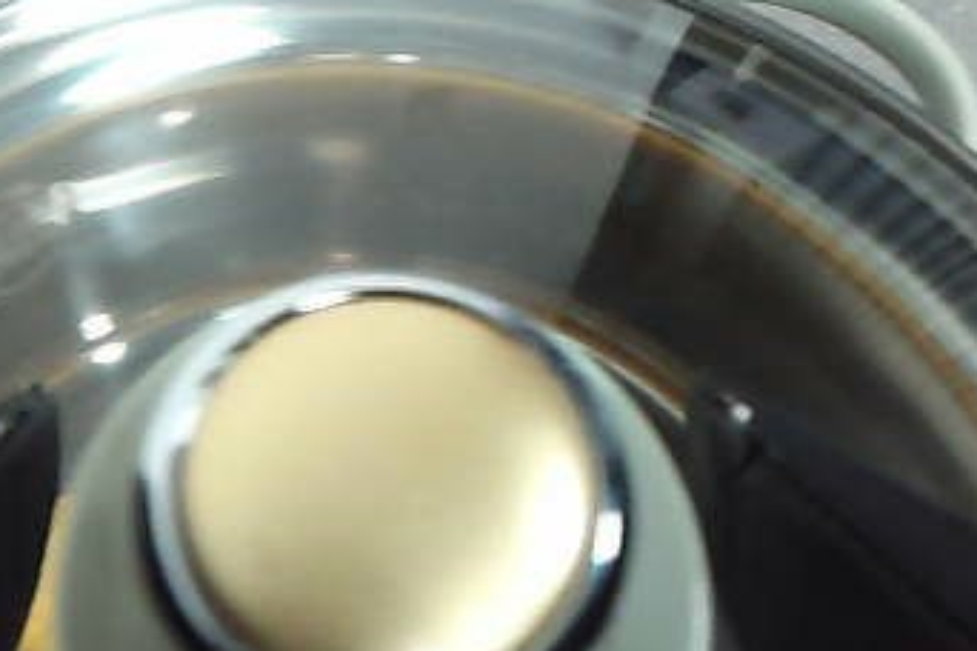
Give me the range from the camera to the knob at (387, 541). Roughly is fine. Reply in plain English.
Along the camera's viewing axis, the knob at (387, 541) is 5 in out.
